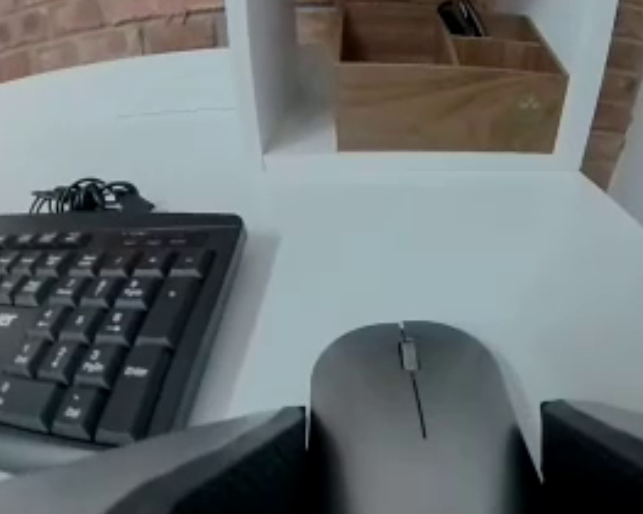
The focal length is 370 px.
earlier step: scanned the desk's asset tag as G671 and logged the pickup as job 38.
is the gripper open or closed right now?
the gripper is open.
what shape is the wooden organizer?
rectangular, like an open box
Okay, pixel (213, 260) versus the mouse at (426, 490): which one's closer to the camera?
mouse at (426, 490)
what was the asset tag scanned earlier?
the asset tag was G671.
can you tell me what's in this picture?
a gripper is around a grey computer mouse on a white desk, with a black keyboard to the left and a wooden organizer in a white shelf at the back.
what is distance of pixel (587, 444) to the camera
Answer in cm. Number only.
6.3
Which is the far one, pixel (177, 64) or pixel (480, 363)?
pixel (177, 64)
